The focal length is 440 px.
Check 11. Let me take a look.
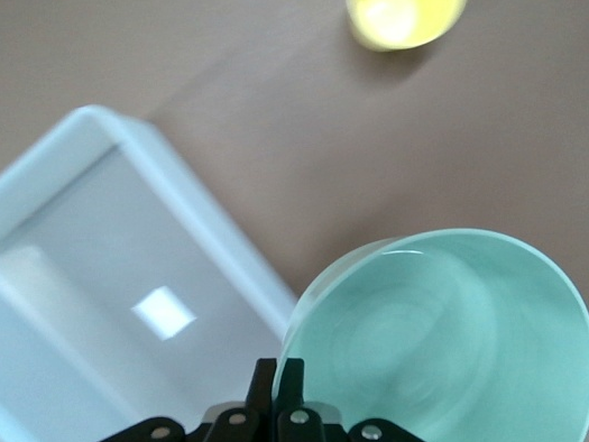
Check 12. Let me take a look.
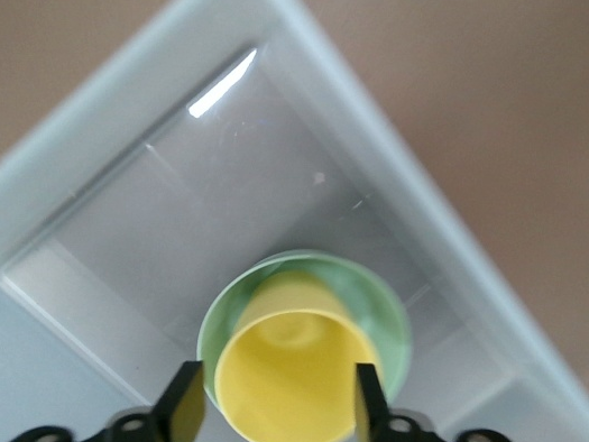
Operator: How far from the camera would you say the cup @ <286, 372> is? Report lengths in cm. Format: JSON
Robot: {"answer_cm": 25.8}
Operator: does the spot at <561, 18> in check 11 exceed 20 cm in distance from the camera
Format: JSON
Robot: {"answer": true}
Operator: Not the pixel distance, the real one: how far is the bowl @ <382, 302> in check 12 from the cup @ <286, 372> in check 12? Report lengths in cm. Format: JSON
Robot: {"answer_cm": 7.5}
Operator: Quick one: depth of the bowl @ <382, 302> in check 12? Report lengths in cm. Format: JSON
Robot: {"answer_cm": 27.7}
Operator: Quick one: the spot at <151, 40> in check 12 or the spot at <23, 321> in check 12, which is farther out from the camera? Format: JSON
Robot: {"answer": "spot at <23, 321> in check 12"}
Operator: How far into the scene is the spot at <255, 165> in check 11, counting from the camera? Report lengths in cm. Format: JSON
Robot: {"answer_cm": 39.6}
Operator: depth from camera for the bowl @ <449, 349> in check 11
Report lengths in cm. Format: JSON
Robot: {"answer_cm": 21.1}
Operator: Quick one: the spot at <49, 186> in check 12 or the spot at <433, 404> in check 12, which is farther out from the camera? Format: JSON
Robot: {"answer": "spot at <433, 404> in check 12"}
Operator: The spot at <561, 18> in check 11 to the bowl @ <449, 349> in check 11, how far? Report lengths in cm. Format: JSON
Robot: {"answer_cm": 31.5}
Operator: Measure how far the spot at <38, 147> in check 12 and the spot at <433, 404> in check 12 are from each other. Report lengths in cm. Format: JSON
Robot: {"answer_cm": 31.3}
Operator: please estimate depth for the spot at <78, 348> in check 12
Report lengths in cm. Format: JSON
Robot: {"answer_cm": 29.1}
